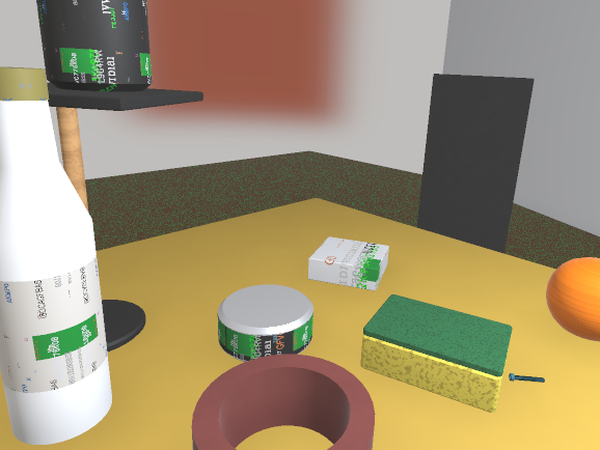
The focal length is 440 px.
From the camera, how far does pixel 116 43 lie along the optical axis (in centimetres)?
33.1

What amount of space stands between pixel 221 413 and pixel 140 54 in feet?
0.871

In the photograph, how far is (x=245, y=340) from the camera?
373 mm

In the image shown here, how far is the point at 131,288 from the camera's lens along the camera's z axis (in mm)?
508

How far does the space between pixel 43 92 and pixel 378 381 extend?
307 millimetres

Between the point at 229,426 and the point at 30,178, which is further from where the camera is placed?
the point at 229,426

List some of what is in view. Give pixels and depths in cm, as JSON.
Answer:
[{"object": "can", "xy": [265, 321], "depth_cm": 37.9}, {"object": "box", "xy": [349, 262], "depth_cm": 51.3}]

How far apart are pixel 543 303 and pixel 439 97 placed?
238.3 centimetres

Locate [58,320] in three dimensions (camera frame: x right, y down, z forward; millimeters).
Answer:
(-143, 57, 284)

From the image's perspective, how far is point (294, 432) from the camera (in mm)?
312

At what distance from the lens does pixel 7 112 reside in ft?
0.828

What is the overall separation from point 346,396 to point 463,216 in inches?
102.65

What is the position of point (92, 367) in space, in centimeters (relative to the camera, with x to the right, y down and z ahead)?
(-13.5, 9.3, 31.0)

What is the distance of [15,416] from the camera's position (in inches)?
11.96

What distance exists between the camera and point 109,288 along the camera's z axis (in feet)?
1.664

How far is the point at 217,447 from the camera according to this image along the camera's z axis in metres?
0.241
